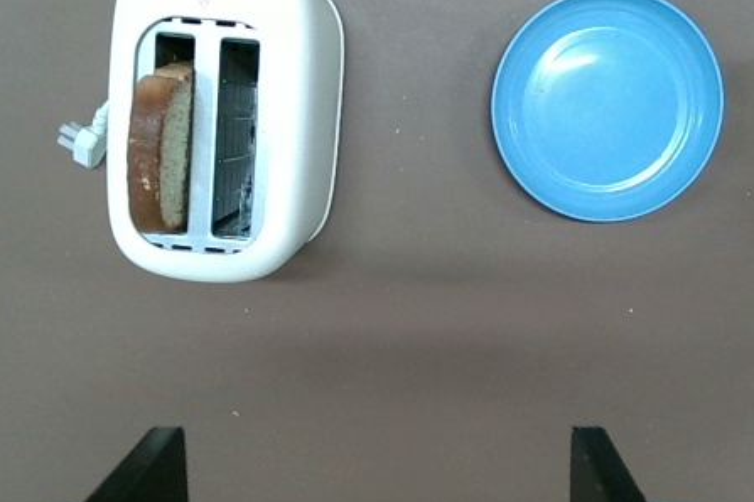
If objects in the photo were listed from top to bottom, which of the white toaster at (220, 5) or the slice at (159, 128) would come earlier?
Answer: the white toaster
If I widen the canvas only on the side opposite where the white toaster at (220, 5) lies relative to the gripper, do I extend the right or left edge?
Answer: right
Splitting the image down the middle and listing items per half, on which half's list, right or left, does the slice at (159, 128) appear?
Answer: left
Laying a cloth over one half of the frame, left or right, which half leaves the slice at (159, 128) covered?
Answer: left
Which way should the camera pan to push the white toaster at (220, 5) out of the frame as quickly as possible: left or right?
Answer: right
